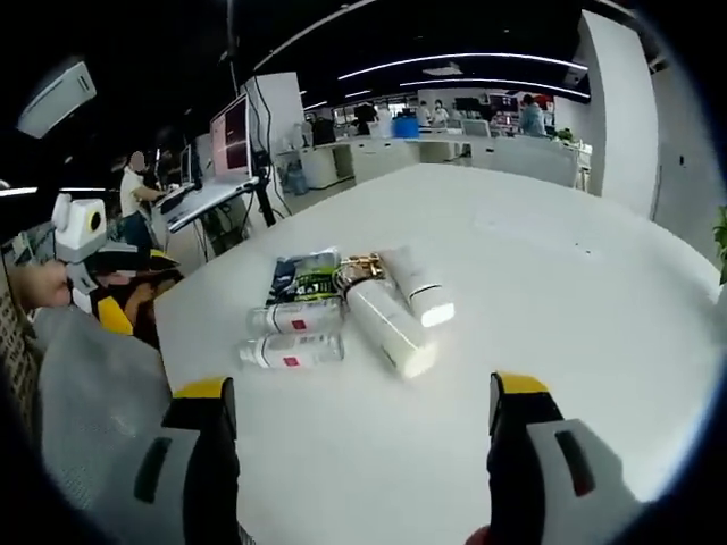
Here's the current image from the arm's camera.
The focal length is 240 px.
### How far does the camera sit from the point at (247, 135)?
About 19 in from the camera.

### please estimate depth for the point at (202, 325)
Somewhere near 12 in.

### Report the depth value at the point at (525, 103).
About 101 in.

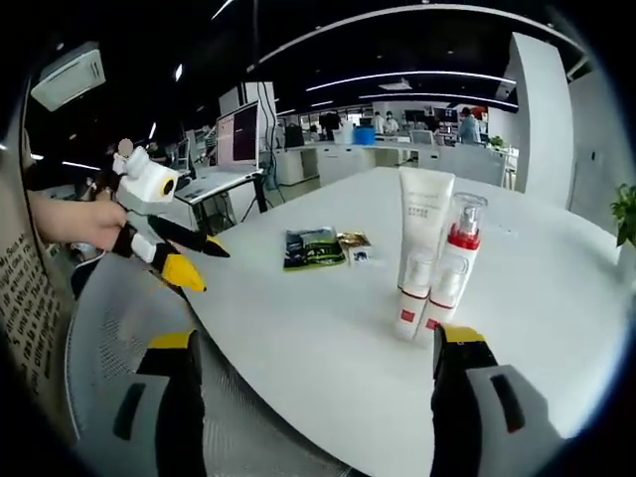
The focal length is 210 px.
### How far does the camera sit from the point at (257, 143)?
About 23 in from the camera.

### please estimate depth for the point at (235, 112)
Somewhere near 25 in.

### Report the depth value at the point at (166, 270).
About 7 in.

